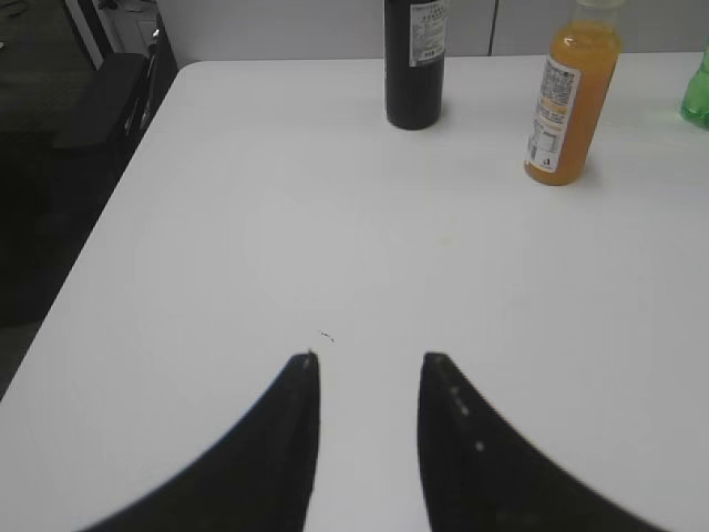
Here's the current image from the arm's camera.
If you stretched a string from the spot at (236, 248) straight to the spot at (314, 110), how long would it be (cm)? Just the number.
Answer:
21.7
which one is more distant the spot at (236, 248) or the spot at (116, 135)
Answer:
spot at (116, 135)
dist the spot at (427, 184) to the spot at (154, 215) (cm)? Just the number.
Answer:
25.8
Which is closer to the camera if you compare the spot at (427, 184) and the spot at (399, 514)?
Answer:
spot at (399, 514)
What depth does the camera see the spot at (417, 161) at (cm)? Just the number.
Answer:
54.5
Check which of the spot at (314, 110) and the spot at (154, 215) is farther from the camera.
Answer:
spot at (314, 110)
